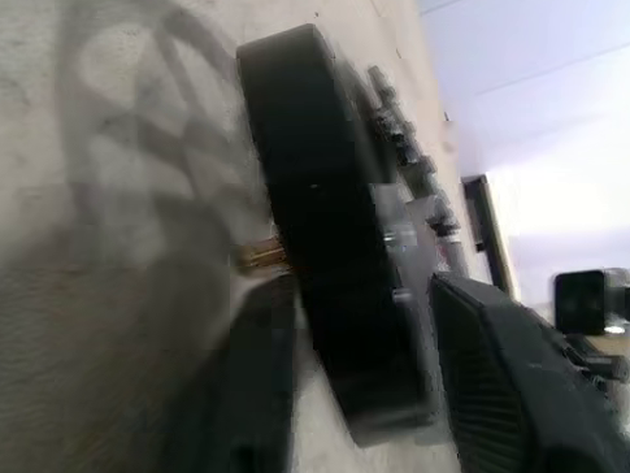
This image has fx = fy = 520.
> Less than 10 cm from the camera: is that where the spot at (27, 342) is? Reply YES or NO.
YES
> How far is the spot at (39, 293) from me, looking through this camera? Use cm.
6.6 cm
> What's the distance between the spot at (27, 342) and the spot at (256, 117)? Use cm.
4.7 cm
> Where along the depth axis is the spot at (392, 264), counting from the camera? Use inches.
3.1 in
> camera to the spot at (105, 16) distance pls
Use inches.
3.5 in
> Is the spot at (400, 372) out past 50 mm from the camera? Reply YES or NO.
YES
